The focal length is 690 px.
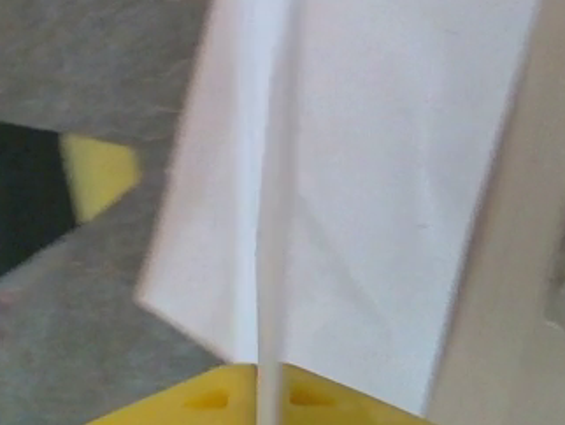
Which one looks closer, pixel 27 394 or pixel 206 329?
pixel 206 329

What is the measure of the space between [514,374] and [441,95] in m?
0.136

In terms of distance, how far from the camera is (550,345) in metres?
0.315

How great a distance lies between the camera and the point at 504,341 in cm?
32.7

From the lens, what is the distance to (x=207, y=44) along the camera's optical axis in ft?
1.473

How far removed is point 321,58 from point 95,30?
0.226 meters

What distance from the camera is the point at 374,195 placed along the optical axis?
370 millimetres

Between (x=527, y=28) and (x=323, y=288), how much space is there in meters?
0.174

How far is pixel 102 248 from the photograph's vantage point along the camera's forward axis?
51.7cm

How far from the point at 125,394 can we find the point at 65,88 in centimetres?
24.5

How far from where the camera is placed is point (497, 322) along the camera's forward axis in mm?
329

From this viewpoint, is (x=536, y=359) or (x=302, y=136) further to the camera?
(x=302, y=136)

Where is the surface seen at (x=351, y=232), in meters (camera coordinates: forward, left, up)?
(0.380, -0.038, -0.010)

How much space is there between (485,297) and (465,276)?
13mm

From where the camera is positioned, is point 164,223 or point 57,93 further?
point 57,93

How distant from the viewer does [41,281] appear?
568 mm

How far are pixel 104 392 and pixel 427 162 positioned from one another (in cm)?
30.5

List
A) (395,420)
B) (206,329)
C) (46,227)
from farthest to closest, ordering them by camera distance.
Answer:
(206,329), (46,227), (395,420)

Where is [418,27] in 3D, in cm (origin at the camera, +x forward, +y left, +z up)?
(35.2, -7.1, 9.7)

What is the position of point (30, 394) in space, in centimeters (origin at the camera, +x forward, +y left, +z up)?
(57.6, 20.8, -14.8)

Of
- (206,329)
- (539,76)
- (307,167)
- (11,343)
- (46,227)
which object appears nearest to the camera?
(46,227)

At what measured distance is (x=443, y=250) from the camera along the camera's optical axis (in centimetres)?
34.6

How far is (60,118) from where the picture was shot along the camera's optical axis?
21.90 inches
